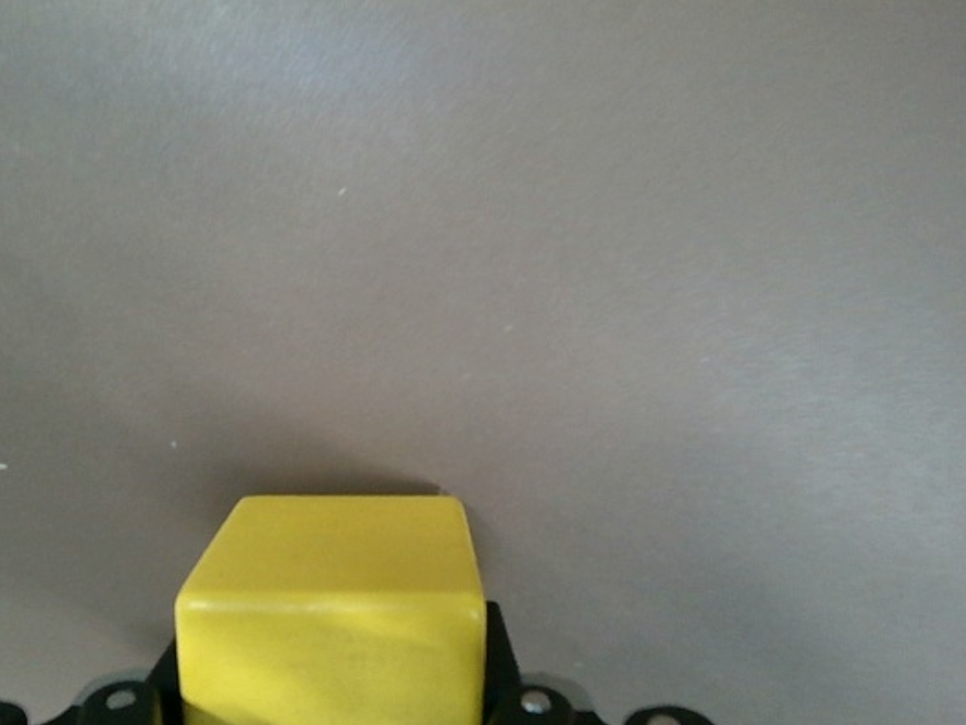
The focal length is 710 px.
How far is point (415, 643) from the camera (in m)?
0.113
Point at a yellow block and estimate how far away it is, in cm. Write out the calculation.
Location: (331, 610)
Edges: (179, 658), (482, 658)
Size in the image = 482 - 179 = 303 px
Physical size ≈ 4.9 cm
Depth = focal length · physical size / size in the image = 710 · 4.9 / 303 = 11.5 cm
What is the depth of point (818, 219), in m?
0.145
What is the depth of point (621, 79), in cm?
14.2
